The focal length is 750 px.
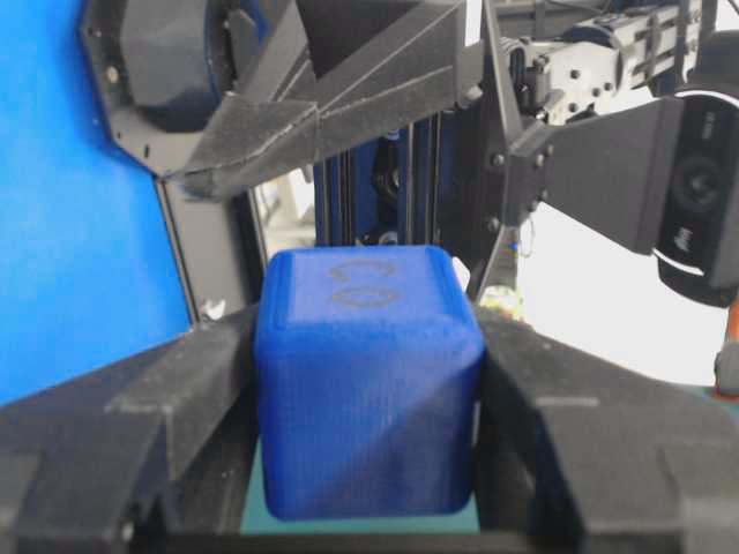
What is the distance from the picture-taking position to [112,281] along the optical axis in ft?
1.977

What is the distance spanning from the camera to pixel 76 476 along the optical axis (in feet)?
0.256

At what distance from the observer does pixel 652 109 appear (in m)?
0.238

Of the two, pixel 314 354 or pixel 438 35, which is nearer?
pixel 314 354

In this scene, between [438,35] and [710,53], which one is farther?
[710,53]

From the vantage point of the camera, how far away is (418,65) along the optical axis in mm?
182

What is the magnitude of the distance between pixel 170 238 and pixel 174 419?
0.595m

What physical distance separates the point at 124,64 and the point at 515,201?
1.401ft

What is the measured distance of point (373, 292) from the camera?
125 mm

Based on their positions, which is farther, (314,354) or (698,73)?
(698,73)

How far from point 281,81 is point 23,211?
0.391m

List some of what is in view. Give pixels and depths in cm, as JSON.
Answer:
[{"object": "small dark-blue rounded cube", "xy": [368, 394], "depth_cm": 11.4}]

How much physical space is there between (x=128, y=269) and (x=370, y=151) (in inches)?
16.67

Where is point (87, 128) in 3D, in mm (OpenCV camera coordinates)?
(-208, -118, 564)

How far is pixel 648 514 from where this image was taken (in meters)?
0.077

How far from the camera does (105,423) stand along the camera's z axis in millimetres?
86

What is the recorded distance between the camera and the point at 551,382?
10.0 centimetres

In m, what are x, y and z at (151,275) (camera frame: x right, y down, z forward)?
(-0.184, -0.009, 0.651)
